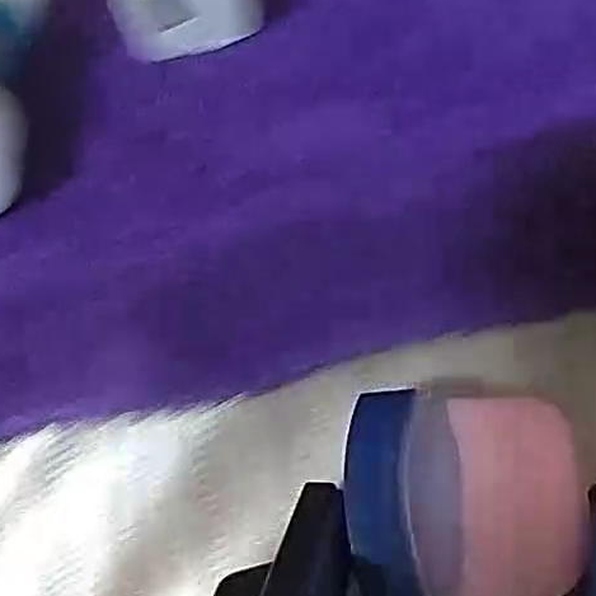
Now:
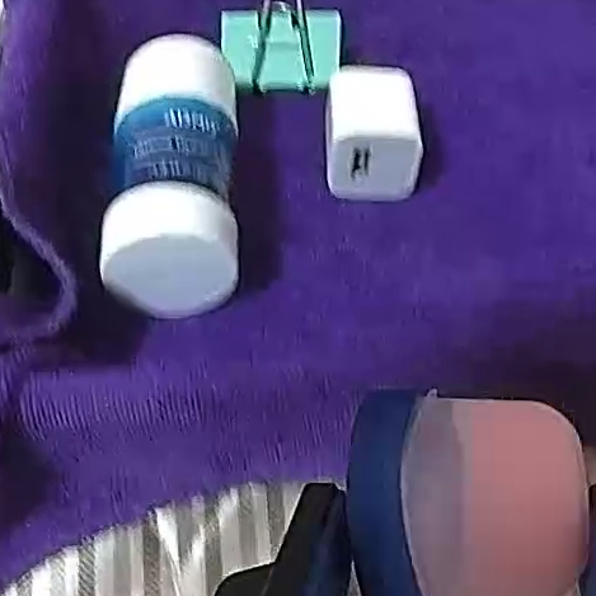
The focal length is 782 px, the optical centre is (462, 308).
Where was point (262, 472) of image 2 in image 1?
[28, 414]
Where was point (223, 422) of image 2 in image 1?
out of view
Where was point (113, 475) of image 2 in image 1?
out of view
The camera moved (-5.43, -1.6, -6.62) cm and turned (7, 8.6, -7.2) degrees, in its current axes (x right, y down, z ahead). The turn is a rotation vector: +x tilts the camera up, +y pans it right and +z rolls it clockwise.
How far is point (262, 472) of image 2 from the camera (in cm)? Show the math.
Same point in image 1: (28, 414)
Lens distortion: too large to triangulate
Depth ≈ 17.8 cm
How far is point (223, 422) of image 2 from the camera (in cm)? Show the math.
Same point in image 1: out of view, so can't triangulate
Depth ≈ 16.2 cm
